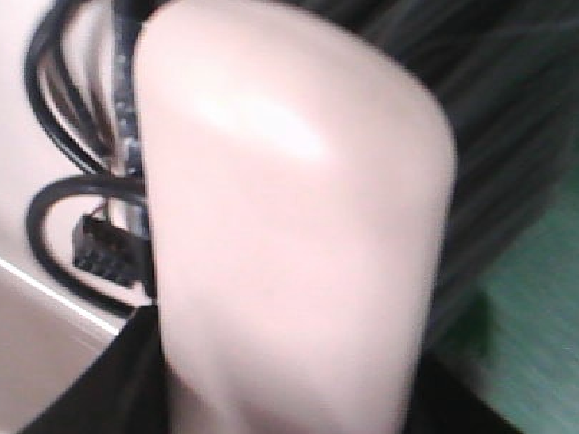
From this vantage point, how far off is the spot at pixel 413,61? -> 10.7 centimeters
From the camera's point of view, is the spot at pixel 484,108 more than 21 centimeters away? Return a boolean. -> false
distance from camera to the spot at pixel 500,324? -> 14.5 centimeters
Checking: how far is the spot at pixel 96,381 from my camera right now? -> 9.1 centimeters
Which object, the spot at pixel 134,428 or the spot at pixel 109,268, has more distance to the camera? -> the spot at pixel 109,268
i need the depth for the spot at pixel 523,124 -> 11.5 centimeters
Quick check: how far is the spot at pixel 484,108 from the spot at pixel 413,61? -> 1.4 centimeters
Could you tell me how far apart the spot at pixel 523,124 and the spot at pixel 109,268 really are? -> 9.2 centimeters
